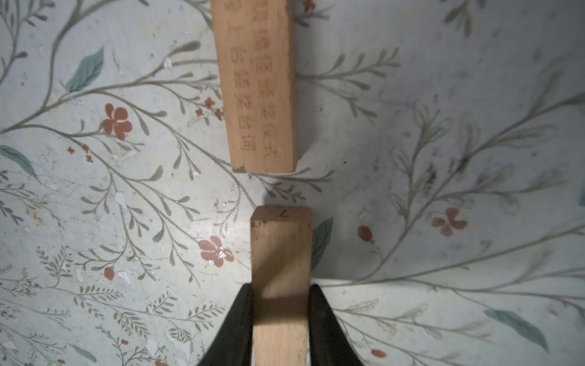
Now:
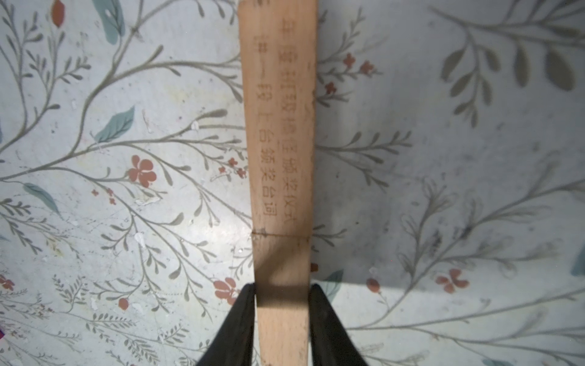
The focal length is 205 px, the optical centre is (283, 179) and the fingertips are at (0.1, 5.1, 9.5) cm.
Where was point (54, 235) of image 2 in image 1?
[34, 202]
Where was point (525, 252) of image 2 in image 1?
[527, 182]
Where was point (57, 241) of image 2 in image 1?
[37, 208]
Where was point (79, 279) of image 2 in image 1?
[63, 249]
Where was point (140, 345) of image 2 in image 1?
[129, 318]
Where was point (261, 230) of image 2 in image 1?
[240, 169]
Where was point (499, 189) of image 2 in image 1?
[498, 109]
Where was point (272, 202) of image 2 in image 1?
[249, 134]
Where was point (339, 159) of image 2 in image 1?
[322, 89]
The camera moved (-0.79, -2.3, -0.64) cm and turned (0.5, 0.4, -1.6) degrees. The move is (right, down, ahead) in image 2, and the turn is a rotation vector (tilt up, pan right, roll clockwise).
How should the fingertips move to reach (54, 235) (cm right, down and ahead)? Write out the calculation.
Same point in image 1: (34, 202)
Lens distortion: small
Corrected for the turn = (34, 202) rotated by (-0.5, -0.4, 1.6) degrees = (30, 197)
Parallax in y = 197 - 235 = -38 px
Pixels from centre = 197 - 179 = 18 px
Depth = (focal length * move down - pixels from centre * move ahead) / parallax = (205 * (-2.3) - 18 * (-0.64)) / (-38) = (-471.5 - (-11.52)) / (-38) = -459.98 / (-38) = 12.1 cm
Right of the camera ≈ -13.5 cm
Down from the camera ≈ 3.1 cm
Offset = (right, down, depth) - fingertips = (-13.5, 3.1, 12.1) - (0.1, 5.1, 9.5) = (-13.6, -2.0, 2.6) cm
Between the fingers? no
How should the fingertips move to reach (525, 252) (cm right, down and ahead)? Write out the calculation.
Same point in image 1: (527, 182)
Lens distortion: small, but non-square pixels can throw off triangulation
Estimated depth ≈ 8.2 cm
Right of the camera ≈ 9.7 cm
Down from the camera ≈ 2.7 cm
Offset = (right, down, depth) - fingertips = (9.7, 2.7, 8.2) - (0.1, 5.1, 9.5) = (9.6, -2.4, -1.3) cm
Between the fingers? no
